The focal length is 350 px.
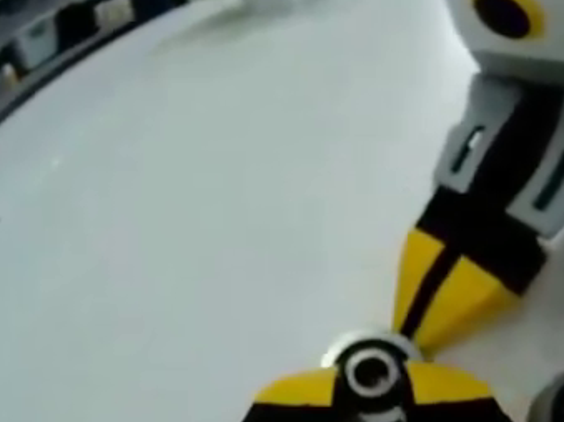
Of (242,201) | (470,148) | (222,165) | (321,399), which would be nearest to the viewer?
(321,399)

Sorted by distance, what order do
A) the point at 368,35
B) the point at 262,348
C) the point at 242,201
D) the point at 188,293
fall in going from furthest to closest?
the point at 368,35
the point at 242,201
the point at 188,293
the point at 262,348

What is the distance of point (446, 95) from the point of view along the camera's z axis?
28.0 centimetres

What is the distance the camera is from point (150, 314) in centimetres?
18.8

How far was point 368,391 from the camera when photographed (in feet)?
0.377

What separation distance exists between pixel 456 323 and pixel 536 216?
0.171 ft

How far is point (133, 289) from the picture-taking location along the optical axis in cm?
20.4

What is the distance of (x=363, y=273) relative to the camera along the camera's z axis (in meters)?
0.174

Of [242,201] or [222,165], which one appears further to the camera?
[222,165]

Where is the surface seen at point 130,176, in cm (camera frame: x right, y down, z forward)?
(-13.8, -2.9, 29.8)

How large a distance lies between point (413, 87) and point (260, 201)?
187mm

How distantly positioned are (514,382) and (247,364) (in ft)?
0.394

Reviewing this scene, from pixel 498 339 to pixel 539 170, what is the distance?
79 mm

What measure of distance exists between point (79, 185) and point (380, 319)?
1.024 feet

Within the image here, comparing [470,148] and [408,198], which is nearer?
[470,148]

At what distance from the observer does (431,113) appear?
263 mm

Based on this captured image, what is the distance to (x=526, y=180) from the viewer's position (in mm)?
116

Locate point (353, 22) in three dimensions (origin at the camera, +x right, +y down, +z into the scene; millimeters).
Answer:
(99, -298, 494)

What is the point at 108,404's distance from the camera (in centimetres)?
15.2

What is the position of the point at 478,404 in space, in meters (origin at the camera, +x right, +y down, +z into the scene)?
(0.046, 0.050, 0.069)

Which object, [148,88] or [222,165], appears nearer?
[222,165]

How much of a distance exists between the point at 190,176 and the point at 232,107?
10.8cm

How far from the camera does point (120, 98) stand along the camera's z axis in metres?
0.470
